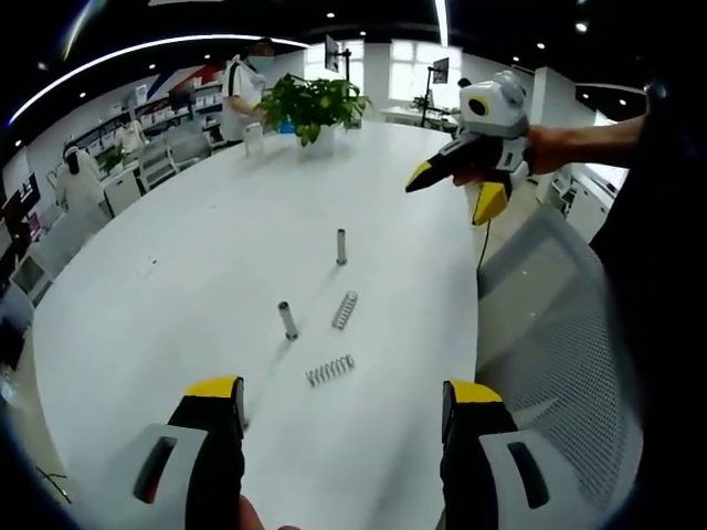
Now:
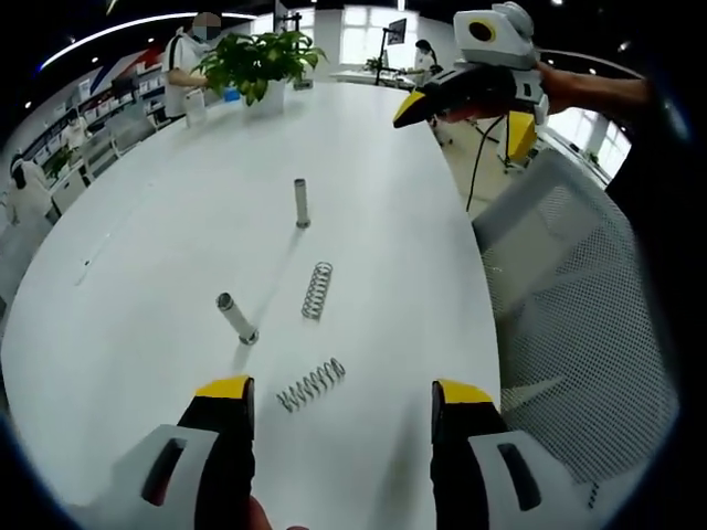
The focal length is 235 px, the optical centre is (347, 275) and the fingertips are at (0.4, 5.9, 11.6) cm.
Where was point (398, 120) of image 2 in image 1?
[409, 186]
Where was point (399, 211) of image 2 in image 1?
[417, 258]
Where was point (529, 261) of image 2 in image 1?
[520, 305]
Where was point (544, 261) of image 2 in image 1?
[534, 306]
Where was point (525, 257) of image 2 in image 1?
[517, 302]
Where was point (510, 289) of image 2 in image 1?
[503, 330]
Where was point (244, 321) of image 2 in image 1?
[292, 323]
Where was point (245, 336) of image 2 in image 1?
[290, 333]
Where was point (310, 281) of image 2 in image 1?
[341, 303]
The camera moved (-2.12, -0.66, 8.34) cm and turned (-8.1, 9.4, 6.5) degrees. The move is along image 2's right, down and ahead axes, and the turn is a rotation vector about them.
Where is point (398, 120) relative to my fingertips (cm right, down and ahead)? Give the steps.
Match in image 1: (409, 186)
Lens distortion: too large to triangulate
Depth by eye ≈ 18.3 cm
Right of the camera ≈ 4.8 cm
Down from the camera ≈ -14.6 cm
From the fingertips = (right, down, depth) − fingertips = (4.8, -14.6, 18.3) − (0.4, 5.9, 11.6) = (4.4, -20.5, 6.7) cm
Between the fingers? no
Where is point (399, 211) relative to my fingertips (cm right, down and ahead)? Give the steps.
Match in image 1: (417, 258)
Lens distortion: small
Corrected for the turn = (417, 258) rotated by (8.1, -9.4, -6.5) degrees = (374, 220)
Parallax in x = 374 − 399 = -25 px
Pixels from centre = 374 − 347 = 27 px
Depth = (focal length × move right − pixels from centre × move ahead) / parallax = (235 × (-2.12) − 27 × 8.34) / (-25) = (-498.2 − 225.18) / (-25) = -723.38 / (-25) = 28.9 cm
Right of the camera ≈ 6.6 cm
Down from the camera ≈ -8.2 cm
From the fingertips = (right, down, depth) − fingertips = (6.6, -8.2, 28.9) − (0.4, 5.9, 11.6) = (6.2, -14.1, 17.3) cm
Between the fingers? no
